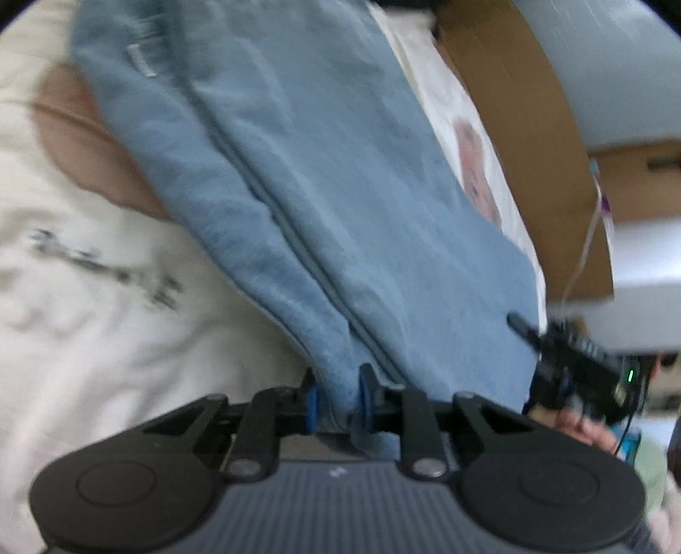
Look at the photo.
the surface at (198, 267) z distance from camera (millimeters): 173
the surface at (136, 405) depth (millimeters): 139
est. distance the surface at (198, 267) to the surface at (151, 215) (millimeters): 43
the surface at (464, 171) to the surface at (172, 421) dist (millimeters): 515
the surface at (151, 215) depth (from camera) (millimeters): 154
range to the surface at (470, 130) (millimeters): 515
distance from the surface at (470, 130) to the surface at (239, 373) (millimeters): 573
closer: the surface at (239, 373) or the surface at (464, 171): surface at (239, 373)
